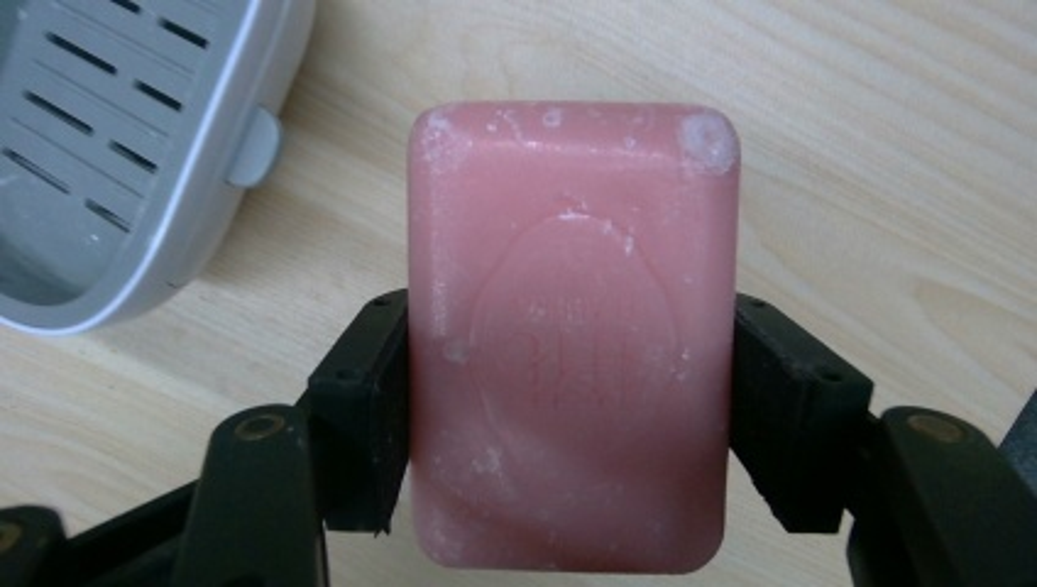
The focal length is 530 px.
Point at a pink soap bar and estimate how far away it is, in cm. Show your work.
Position in the image: (573, 196)
Edges: (412, 337), (730, 337)
Size in the image = 730 - 412 = 318 px
Physical size ≈ 4.8 cm
Distance = focal length * physical size / size in the image = 530 * 4.8 / 318 = 8.0 cm
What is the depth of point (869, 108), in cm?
17.1
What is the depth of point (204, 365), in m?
0.181
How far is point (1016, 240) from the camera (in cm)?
17.7
